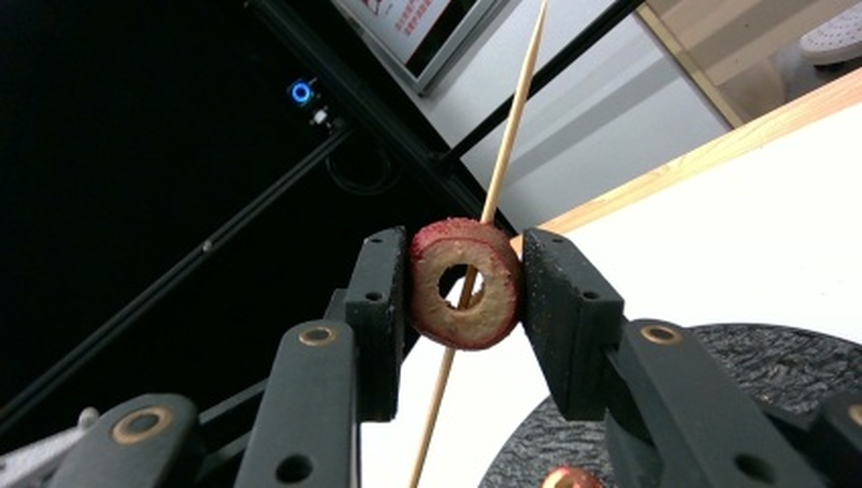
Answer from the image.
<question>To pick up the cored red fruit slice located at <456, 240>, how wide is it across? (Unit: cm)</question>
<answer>Approx. 2.6 cm</answer>
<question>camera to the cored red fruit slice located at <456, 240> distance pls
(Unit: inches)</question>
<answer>Approx. 4.3 in</answer>
